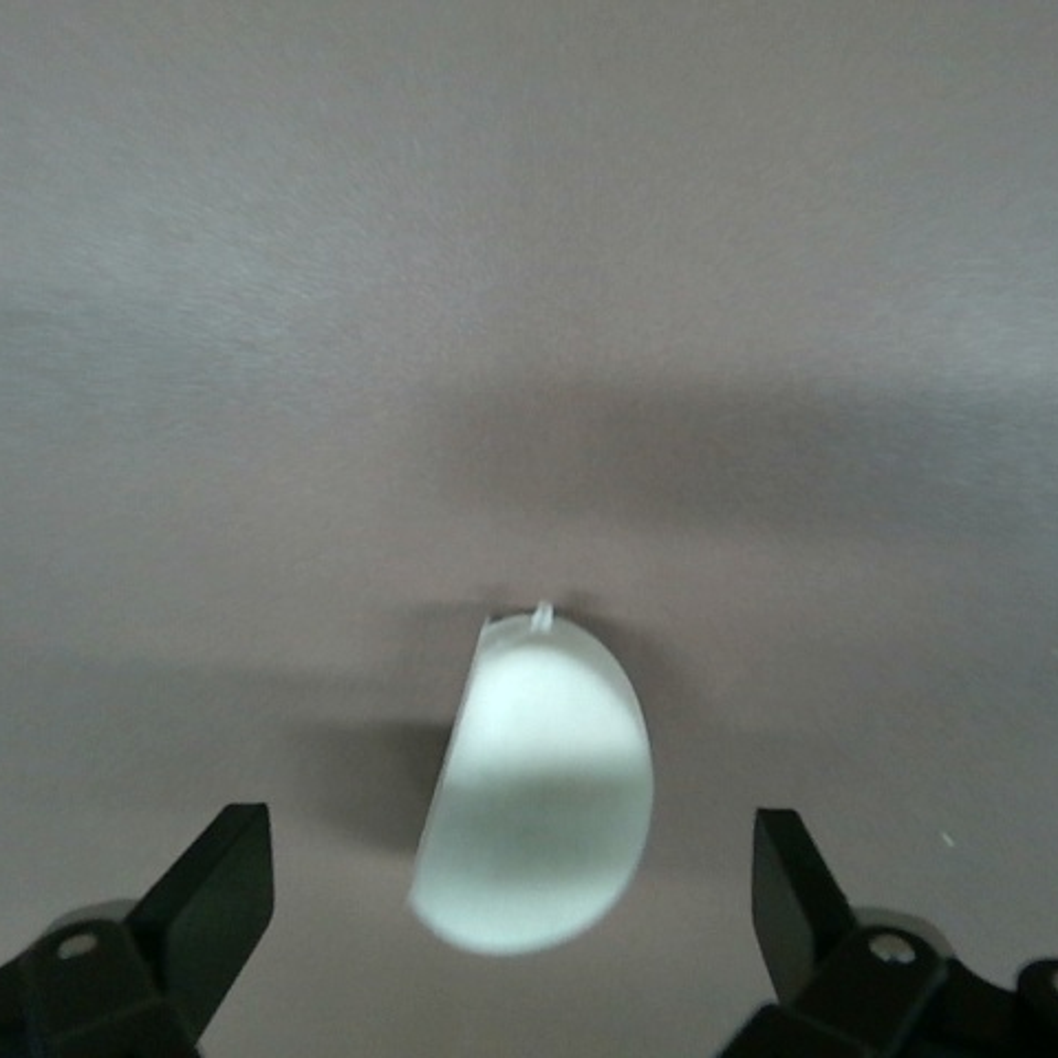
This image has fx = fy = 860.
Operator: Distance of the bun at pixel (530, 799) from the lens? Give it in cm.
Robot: Roughly 16.6 centimeters.
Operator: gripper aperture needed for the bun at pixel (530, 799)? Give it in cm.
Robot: Roughly 4.3 centimeters.
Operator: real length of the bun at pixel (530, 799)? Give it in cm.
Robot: Roughly 6.7 centimeters.
